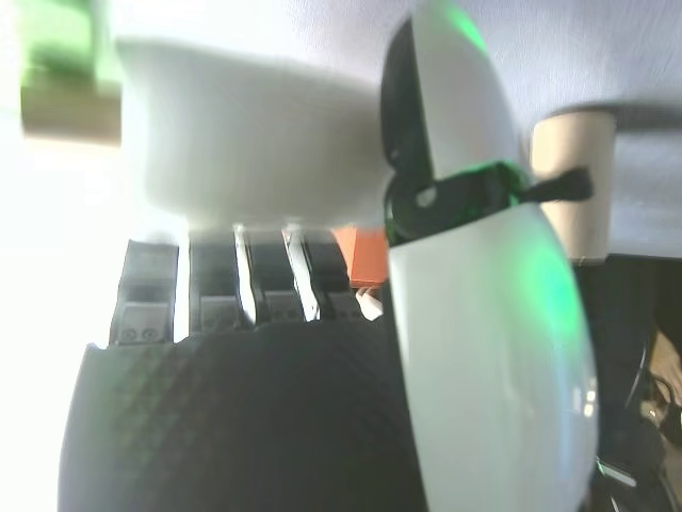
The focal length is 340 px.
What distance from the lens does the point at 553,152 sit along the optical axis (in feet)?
0.502

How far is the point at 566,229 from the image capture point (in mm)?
154

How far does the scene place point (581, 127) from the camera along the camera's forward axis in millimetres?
147

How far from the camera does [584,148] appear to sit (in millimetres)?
148

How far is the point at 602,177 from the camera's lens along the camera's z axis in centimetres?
15.0
